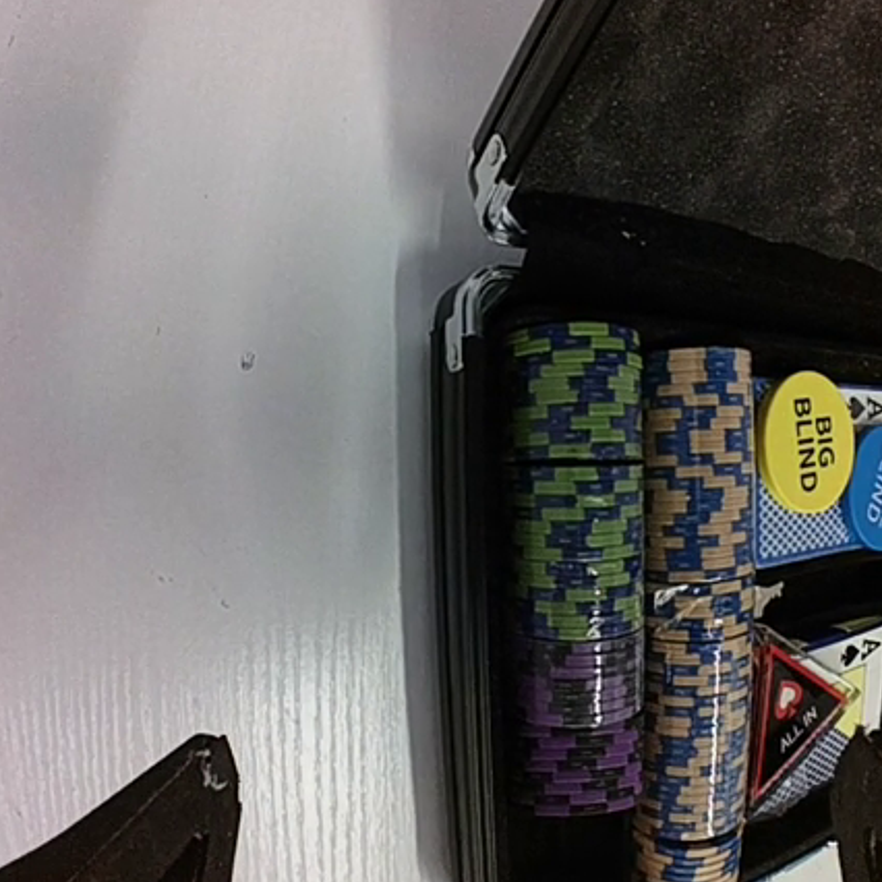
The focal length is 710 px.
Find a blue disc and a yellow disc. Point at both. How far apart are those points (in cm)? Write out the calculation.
Blue disc: at (878, 502), depth ≈ 25.2 cm
Yellow disc: at (804, 439), depth ≈ 23.2 cm
Offset across the image ≈ 4.8 cm
Depth offset = 25.2 - 23.2 = 2.0 cm
Distance = √(offset across the image² + depth offset²) = √(4.8² + 2.0²) = 5.2 cm
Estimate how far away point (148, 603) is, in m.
0.161
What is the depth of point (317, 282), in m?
0.188
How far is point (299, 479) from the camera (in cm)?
18.3
